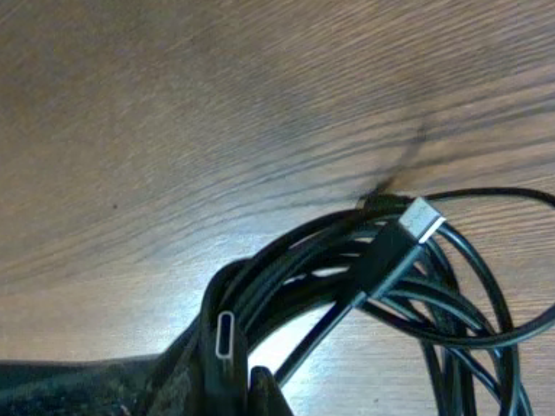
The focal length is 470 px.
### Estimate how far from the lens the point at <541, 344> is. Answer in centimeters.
22.6

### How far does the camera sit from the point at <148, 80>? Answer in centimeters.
24.8

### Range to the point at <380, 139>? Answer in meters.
0.213

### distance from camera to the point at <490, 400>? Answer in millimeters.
252

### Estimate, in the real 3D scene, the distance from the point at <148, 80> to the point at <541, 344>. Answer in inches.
9.1

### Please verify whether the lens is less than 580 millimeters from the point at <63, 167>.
Yes.

